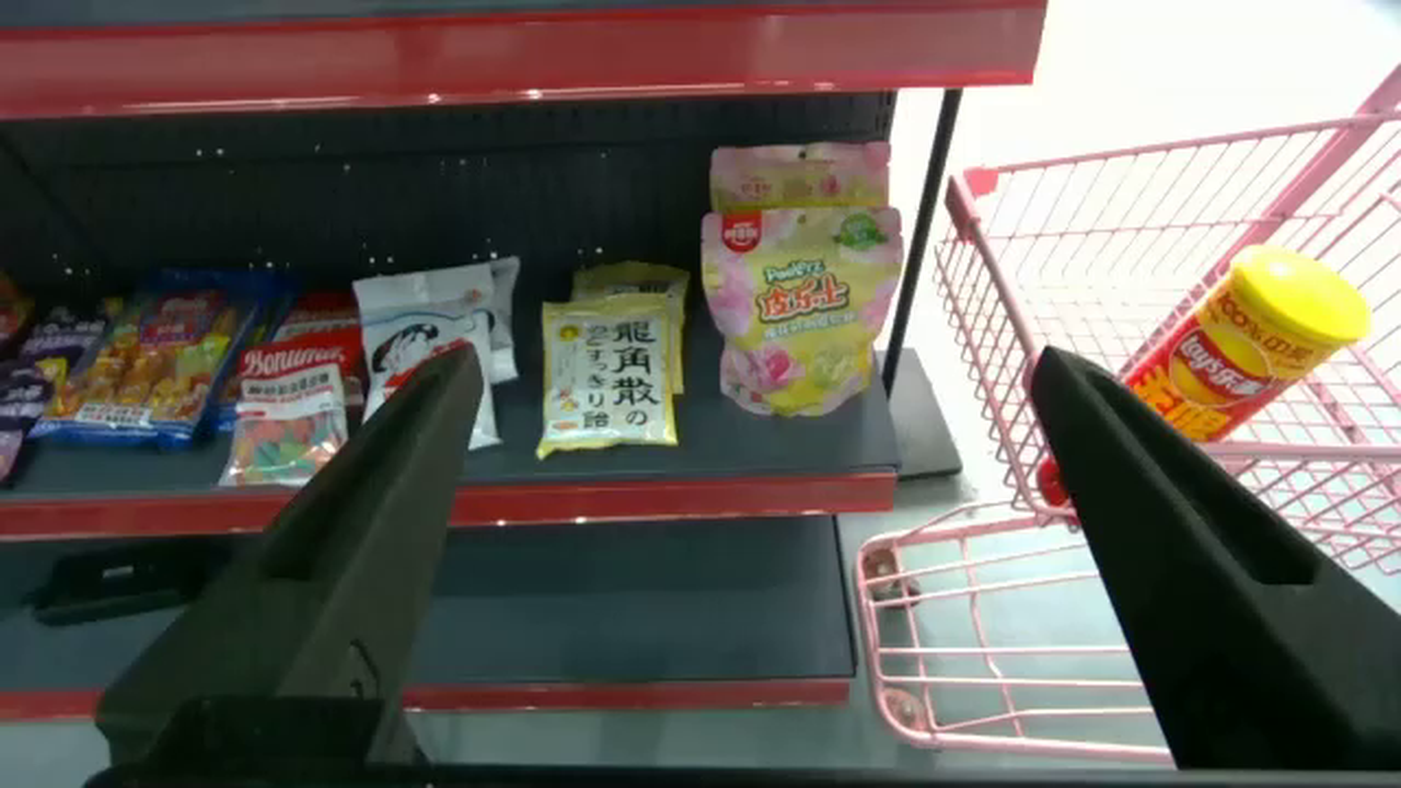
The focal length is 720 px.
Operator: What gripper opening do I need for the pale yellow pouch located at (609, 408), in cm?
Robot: 11.9
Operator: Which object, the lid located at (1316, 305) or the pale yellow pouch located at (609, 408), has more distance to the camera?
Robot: pale yellow pouch
